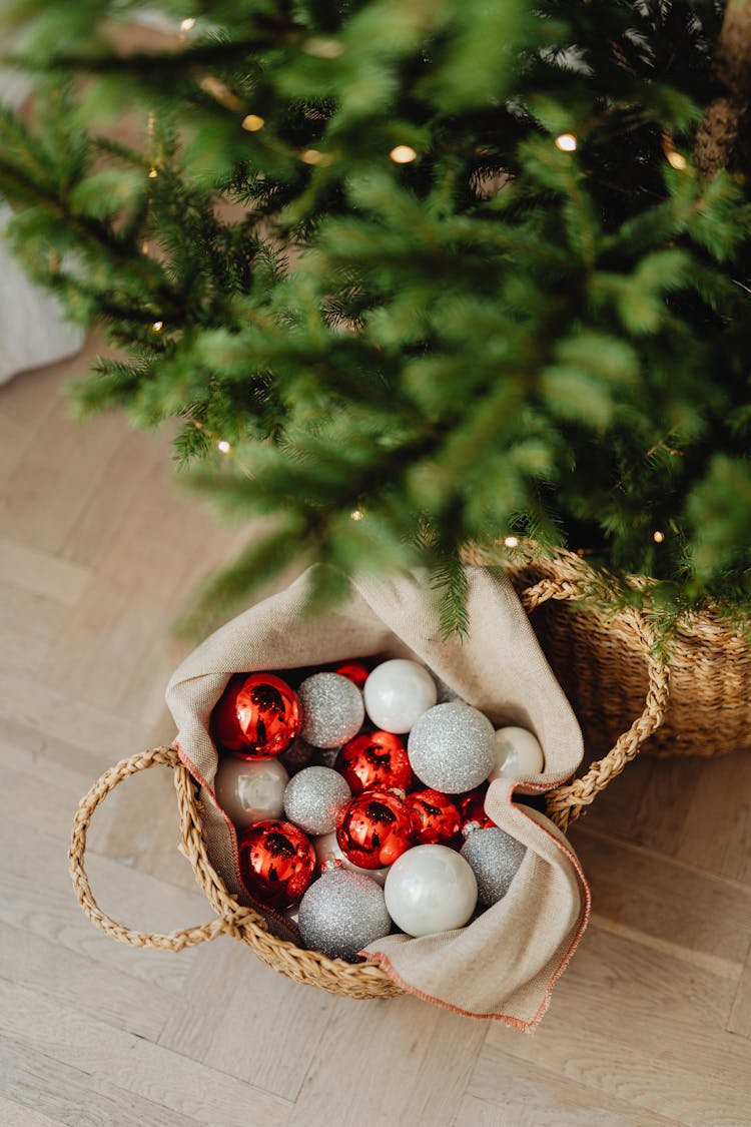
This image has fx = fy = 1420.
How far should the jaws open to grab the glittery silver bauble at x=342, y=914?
It's about 6.0 cm across.
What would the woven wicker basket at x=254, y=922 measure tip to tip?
Roughly 40.4 cm.
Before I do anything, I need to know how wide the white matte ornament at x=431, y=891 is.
Looks like 6.0 cm.
